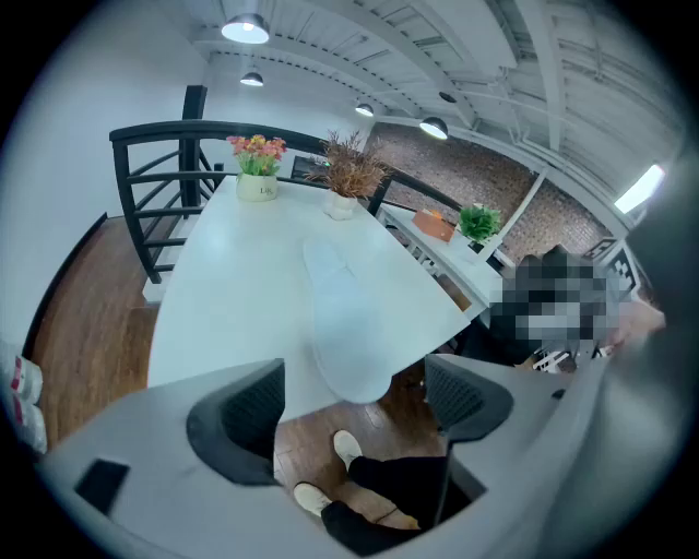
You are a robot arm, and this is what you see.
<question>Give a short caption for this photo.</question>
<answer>White slipper between gripper jaws indoors</answer>
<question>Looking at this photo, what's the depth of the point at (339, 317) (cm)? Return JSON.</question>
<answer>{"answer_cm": 26.8}</answer>
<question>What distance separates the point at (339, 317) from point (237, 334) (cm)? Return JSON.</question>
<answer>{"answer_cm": 15.4}</answer>
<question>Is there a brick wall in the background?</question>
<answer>Yes, there is a brick wall in the background.</answer>
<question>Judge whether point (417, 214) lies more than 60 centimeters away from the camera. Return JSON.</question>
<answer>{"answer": true}</answer>
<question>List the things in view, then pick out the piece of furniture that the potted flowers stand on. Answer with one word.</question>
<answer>Table</answer>
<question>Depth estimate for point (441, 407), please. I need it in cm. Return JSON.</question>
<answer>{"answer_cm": 6.5}</answer>
